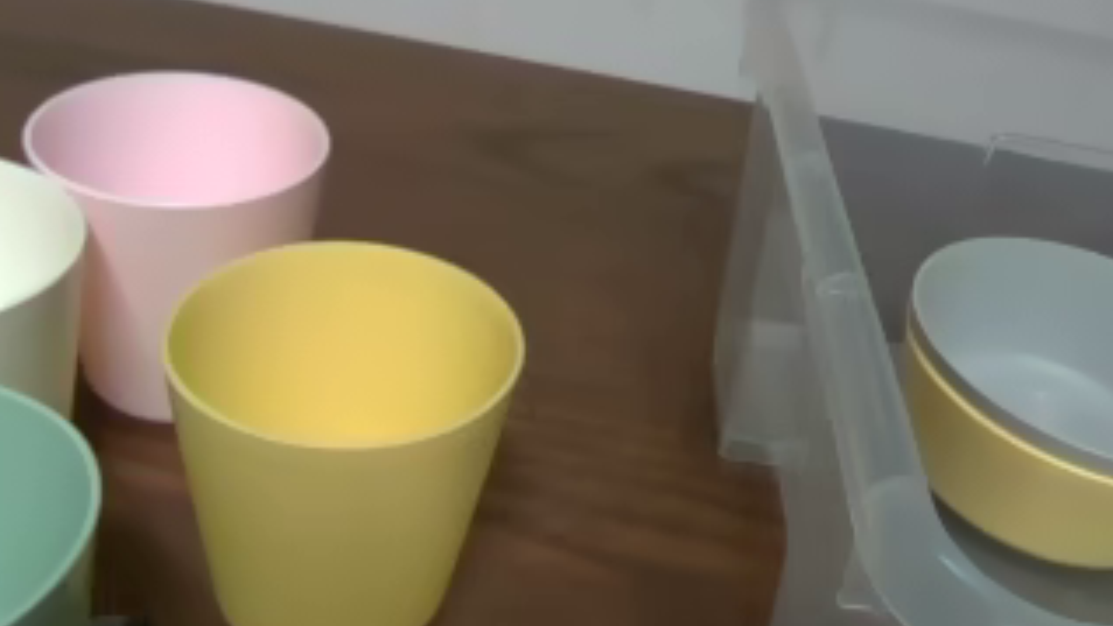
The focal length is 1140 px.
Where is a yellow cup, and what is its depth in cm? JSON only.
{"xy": [344, 351], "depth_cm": 29.2}
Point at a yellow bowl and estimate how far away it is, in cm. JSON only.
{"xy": [1051, 508], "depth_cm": 32.5}
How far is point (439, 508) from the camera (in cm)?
25.5
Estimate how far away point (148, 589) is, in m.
0.29
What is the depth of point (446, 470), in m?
0.25
